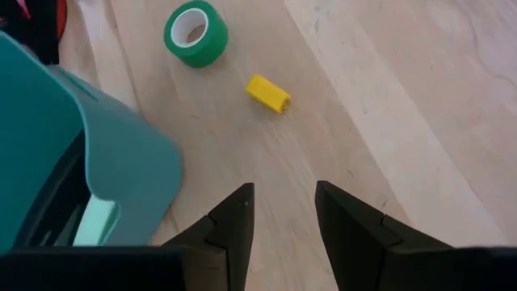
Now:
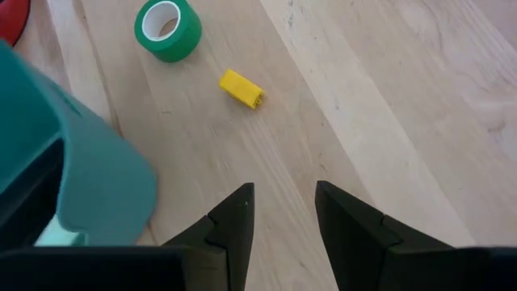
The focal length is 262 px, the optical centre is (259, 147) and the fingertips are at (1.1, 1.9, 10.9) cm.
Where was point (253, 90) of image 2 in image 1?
[279, 95]
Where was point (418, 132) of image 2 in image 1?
[450, 137]
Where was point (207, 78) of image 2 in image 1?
[233, 83]
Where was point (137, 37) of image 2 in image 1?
[166, 44]
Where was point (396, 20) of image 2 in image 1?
[427, 22]
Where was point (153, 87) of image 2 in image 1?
[180, 92]
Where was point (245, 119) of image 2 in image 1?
[270, 122]
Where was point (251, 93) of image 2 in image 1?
[278, 98]
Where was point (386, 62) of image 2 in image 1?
[416, 66]
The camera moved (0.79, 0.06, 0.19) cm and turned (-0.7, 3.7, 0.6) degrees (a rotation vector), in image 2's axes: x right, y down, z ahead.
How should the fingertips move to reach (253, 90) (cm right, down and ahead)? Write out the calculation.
Same point in image 1: (279, 95)
Lens distortion: small
Without the rotation = (279, 95) rotated by (0.7, -3.7, -0.6) degrees = (262, 92)
Shift in x = 262 - 253 = 9 px, too small to triangulate
Depth by eye: about 22.1 cm
Right of the camera = (x - centre x) * depth / focal length = (253 - 259) * 22.1 / 262 = -0.5 cm
Down from the camera = (y - centre y) * depth / focal length = (90 - 147) * 22.1 / 262 = -4.8 cm
From the fingertips = (right, down, depth) - fingertips = (-0.5, -4.8, 22.1) - (1.1, 1.9, 10.9) = (-1.6, -6.7, 11.2) cm
Between the fingers? no
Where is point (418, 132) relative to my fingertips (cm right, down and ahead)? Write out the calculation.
Same point in image 1: (450, 137)
Lens distortion: small
Without the rotation = (450, 137) rotated by (0.7, -3.7, -0.6) degrees = (425, 132)
Shift in x = 425 - 418 = 7 px, too small to triangulate
Depth by eye: about 19.7 cm
Right of the camera = (x - centre x) * depth / focal length = (418 - 259) * 19.7 / 262 = 12.0 cm
Down from the camera = (y - centre y) * depth / focal length = (132 - 147) * 19.7 / 262 = -1.1 cm
From the fingertips = (right, down, depth) - fingertips = (12.0, -1.1, 19.7) - (1.1, 1.9, 10.9) = (10.9, -3.0, 8.8) cm
Between the fingers? no
